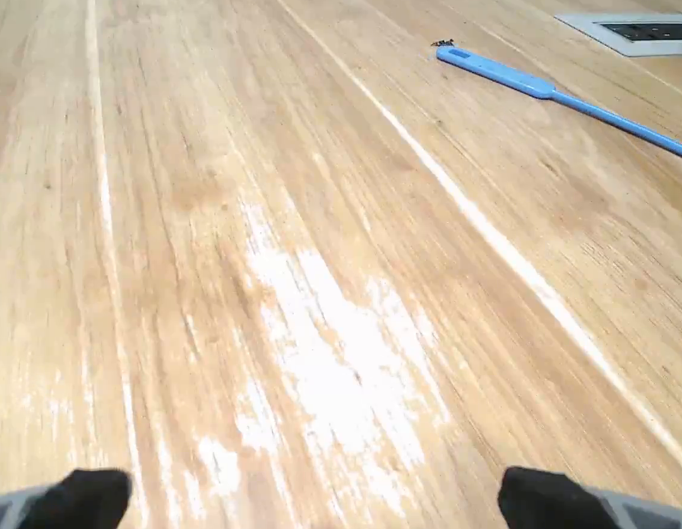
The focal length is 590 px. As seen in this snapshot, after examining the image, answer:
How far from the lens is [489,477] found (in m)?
0.203

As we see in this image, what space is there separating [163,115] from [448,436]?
31.6 centimetres

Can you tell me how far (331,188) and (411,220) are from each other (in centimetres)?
5.4

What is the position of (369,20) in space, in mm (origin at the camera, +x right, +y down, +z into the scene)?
(30, -245, 593)

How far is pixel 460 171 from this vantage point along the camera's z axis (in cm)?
36.6

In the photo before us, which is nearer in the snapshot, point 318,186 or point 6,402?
point 6,402

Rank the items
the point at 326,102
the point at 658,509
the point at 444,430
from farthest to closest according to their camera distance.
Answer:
the point at 326,102
the point at 444,430
the point at 658,509

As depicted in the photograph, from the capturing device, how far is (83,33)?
56.5cm

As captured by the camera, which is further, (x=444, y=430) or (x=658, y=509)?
(x=444, y=430)

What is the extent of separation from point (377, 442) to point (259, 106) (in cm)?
29.4

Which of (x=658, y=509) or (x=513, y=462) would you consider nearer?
(x=658, y=509)

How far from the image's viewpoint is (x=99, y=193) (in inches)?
13.40

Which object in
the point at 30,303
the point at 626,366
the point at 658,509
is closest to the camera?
the point at 658,509

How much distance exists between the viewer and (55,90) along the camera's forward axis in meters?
0.456

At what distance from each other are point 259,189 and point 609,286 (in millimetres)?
198

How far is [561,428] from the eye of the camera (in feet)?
0.720

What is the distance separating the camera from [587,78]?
1.616ft

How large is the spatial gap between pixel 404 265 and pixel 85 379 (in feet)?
0.520

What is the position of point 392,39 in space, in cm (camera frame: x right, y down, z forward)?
(4.8, -20.7, 54.6)

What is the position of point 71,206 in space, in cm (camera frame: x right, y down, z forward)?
(-15.5, -3.5, 33.0)

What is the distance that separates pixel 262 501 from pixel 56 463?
0.259ft

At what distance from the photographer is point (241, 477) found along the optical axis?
0.656 feet

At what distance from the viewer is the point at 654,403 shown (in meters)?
0.230
